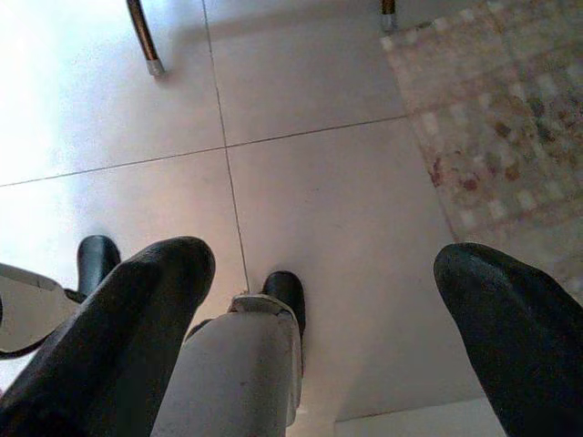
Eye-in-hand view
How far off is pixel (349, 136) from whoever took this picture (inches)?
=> Approx. 24.7 in.
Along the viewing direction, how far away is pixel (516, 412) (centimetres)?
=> Approx. 7.2 cm.
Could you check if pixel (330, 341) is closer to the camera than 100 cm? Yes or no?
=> Yes.
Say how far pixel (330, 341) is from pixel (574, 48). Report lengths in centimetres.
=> Approx. 65.6 cm.
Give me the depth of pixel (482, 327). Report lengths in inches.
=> Approx. 3.2 in.
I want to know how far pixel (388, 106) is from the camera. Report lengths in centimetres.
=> Approx. 63.1 cm.
